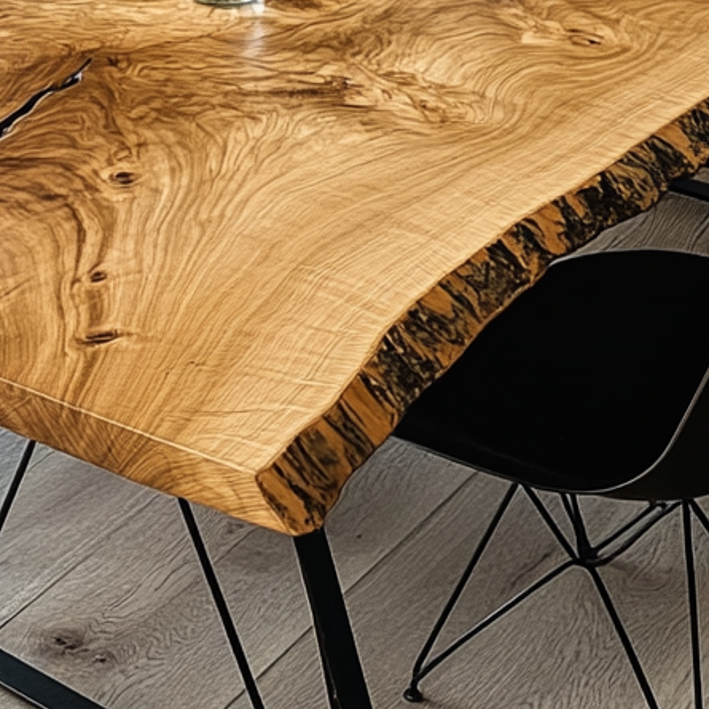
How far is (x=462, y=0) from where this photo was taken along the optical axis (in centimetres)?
218

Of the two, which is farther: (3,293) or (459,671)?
(459,671)

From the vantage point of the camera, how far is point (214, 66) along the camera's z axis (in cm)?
201

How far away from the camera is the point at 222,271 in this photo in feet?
5.34

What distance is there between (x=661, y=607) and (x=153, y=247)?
3.44 ft

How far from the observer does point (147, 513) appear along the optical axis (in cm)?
259

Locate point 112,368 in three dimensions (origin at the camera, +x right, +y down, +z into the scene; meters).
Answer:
(-0.20, 0.01, 1.50)

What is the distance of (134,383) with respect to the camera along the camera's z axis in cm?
149

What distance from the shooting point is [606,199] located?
1767mm

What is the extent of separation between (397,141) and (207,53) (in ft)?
1.00

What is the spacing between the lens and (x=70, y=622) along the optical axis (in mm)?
2397

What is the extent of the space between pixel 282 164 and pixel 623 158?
337mm

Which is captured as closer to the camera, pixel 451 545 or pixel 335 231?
pixel 335 231

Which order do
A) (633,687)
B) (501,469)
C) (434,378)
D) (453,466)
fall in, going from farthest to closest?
(453,466)
(633,687)
(501,469)
(434,378)

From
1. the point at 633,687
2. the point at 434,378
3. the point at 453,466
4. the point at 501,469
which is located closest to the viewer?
the point at 434,378

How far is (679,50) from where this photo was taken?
2.05 m

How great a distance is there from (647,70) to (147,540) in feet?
3.21

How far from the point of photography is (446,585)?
2.47 metres

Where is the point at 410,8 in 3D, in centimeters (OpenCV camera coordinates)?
(7, -41, 215)

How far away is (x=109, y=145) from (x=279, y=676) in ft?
2.56

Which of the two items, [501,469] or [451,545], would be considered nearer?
[501,469]

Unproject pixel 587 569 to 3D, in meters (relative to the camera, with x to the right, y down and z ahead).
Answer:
(0.29, 0.27, 2.34)

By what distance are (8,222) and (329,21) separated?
57 cm
